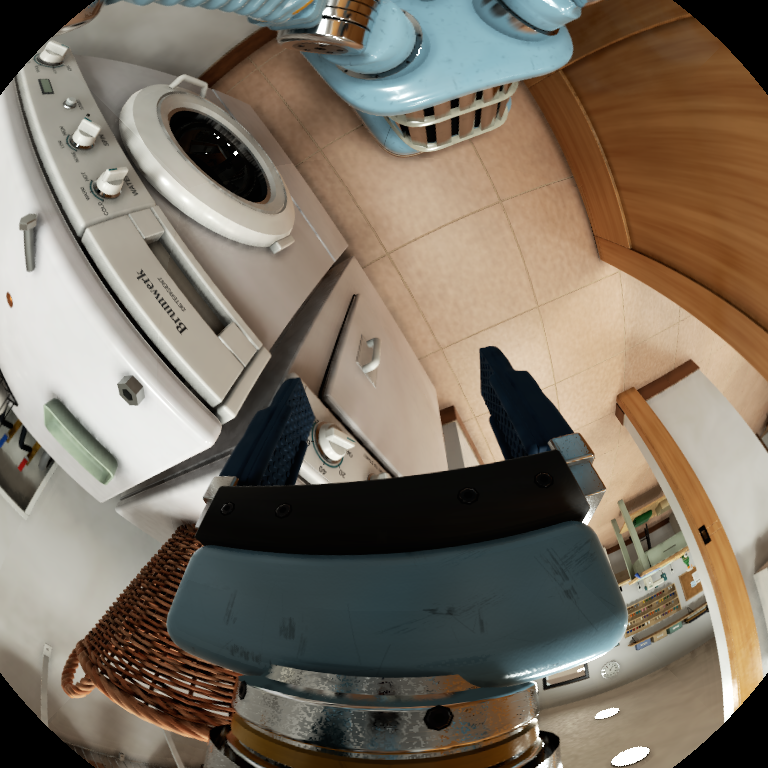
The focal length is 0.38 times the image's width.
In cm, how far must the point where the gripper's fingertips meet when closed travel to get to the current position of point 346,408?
30.2

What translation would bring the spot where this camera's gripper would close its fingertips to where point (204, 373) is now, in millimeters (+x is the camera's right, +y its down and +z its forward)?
(-167, -10, 75)

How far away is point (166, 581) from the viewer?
0.247 metres

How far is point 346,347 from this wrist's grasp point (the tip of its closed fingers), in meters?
0.398

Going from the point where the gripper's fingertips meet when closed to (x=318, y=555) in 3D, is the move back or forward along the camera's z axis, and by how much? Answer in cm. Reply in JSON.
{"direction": "back", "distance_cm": 10.1}

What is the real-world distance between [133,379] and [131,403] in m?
0.022

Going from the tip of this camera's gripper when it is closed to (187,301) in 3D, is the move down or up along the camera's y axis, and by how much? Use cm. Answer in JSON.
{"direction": "up", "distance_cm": 8.2}

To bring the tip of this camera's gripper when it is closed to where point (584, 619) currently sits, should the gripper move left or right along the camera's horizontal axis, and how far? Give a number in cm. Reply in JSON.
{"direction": "right", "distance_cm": 2.8}

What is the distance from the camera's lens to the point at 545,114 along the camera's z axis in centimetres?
56.8

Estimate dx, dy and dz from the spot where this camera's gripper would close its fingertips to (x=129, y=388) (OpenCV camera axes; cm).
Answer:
(-20.6, 0.3, 1.4)

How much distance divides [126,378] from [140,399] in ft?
0.071

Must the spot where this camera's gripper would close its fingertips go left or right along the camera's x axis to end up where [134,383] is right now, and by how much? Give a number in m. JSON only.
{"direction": "left", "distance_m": 0.205}

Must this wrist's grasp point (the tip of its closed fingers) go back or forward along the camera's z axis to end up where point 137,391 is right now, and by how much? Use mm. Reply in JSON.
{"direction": "forward", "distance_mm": 19}

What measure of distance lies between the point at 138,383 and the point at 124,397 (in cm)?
2.2

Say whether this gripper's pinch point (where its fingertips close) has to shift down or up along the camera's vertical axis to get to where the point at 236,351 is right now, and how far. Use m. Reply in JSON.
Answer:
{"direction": "up", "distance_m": 0.035}

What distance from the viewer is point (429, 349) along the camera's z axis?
1206 mm

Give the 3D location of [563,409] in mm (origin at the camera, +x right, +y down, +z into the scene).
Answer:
(997, 142, 1392)

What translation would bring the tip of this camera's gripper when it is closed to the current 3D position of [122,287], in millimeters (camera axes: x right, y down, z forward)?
(-226, -82, 11)

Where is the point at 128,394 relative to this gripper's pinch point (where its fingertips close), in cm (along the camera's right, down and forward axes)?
(-21.9, 0.8, 2.3)

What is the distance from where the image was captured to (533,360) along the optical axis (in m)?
1.214
